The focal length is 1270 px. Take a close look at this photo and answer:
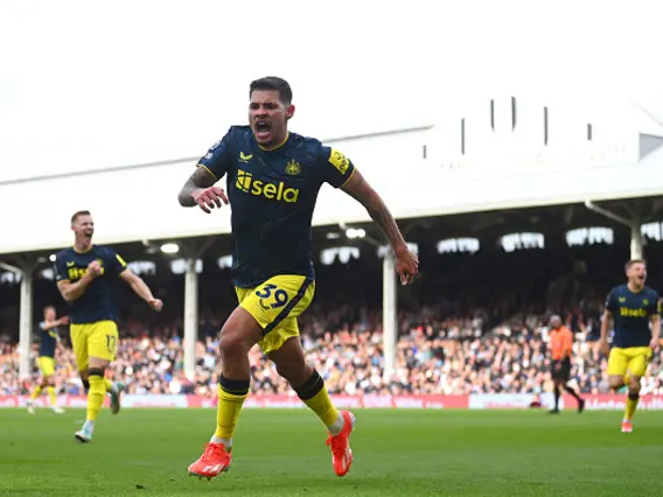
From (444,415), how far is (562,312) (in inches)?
551

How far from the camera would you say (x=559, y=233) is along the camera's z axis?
41546 mm

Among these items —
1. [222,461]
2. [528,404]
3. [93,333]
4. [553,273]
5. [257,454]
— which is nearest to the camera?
[222,461]

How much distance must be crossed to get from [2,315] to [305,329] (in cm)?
1877

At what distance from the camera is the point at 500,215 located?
38147 mm

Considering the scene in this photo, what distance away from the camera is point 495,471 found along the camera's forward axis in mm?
9857

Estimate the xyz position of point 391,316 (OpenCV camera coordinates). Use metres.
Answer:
(1.83, 2.08, 38.86)

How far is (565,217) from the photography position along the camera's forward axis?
3848cm

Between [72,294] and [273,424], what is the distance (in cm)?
764

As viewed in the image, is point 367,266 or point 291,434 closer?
point 291,434

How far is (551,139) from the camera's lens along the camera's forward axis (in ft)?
119

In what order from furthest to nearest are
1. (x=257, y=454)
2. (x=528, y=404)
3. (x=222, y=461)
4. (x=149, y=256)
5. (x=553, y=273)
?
(x=149, y=256), (x=553, y=273), (x=528, y=404), (x=257, y=454), (x=222, y=461)

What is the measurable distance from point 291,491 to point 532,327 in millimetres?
31456

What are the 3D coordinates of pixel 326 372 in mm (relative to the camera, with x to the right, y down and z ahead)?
(-166, 3933, 40313)

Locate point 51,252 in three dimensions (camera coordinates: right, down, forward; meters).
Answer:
(-10.65, 0.16, 48.46)

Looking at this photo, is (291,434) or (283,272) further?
(291,434)

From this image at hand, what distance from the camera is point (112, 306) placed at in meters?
14.7

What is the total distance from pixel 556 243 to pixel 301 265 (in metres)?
34.0

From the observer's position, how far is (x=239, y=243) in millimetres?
8596

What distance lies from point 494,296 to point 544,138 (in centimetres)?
705

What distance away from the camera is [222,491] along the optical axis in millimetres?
7818

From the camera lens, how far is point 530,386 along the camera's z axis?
114 ft

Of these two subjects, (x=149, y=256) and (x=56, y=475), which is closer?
(x=56, y=475)
